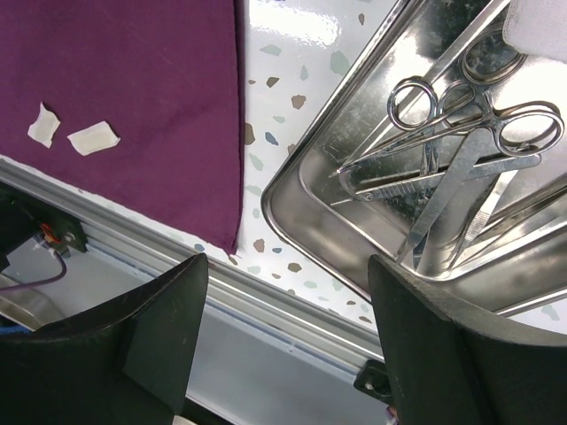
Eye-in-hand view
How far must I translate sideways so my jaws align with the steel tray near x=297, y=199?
right: 0.006 metres
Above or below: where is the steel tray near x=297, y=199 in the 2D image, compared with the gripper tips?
above
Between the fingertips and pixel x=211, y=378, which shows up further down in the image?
pixel x=211, y=378
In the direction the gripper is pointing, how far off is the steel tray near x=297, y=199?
0.093 metres
